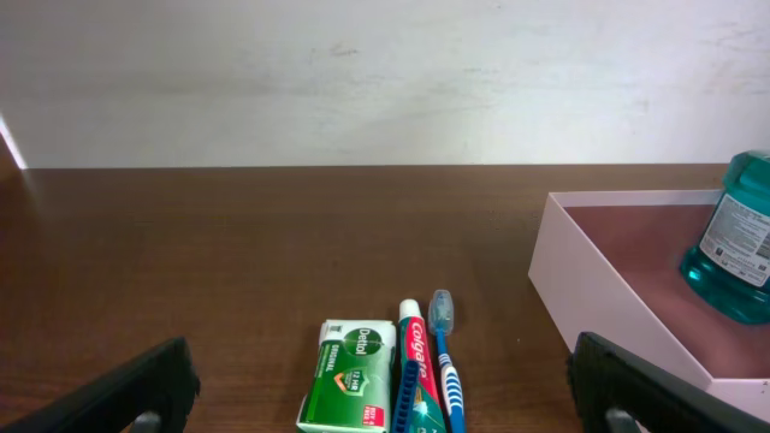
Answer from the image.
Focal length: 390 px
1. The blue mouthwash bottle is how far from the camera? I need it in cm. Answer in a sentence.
The blue mouthwash bottle sits about 32.8 cm away.
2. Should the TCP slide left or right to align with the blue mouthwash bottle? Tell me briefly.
Hmm, right.
